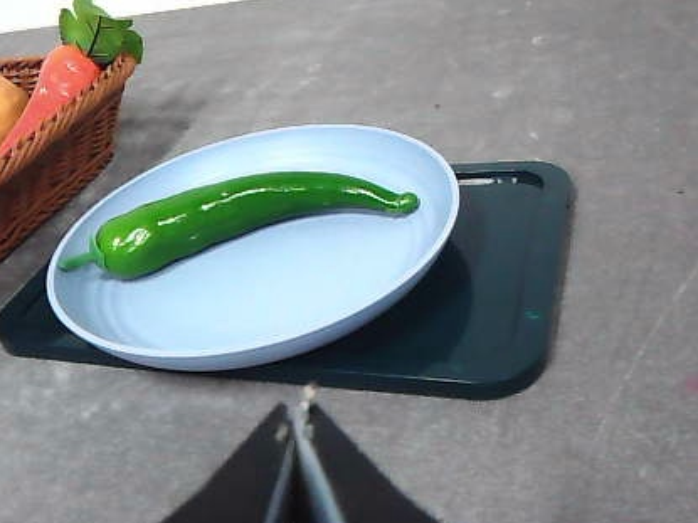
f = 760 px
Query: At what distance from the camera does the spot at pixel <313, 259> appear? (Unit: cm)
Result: 36.5
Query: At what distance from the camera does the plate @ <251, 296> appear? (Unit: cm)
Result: 35.0
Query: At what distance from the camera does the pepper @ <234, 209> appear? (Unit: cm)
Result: 37.9
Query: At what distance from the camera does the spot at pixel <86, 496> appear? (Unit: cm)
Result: 27.6
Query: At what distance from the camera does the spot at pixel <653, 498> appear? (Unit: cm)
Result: 23.8
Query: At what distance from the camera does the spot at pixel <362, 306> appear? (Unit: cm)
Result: 28.9
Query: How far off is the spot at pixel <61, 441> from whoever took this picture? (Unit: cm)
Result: 30.3
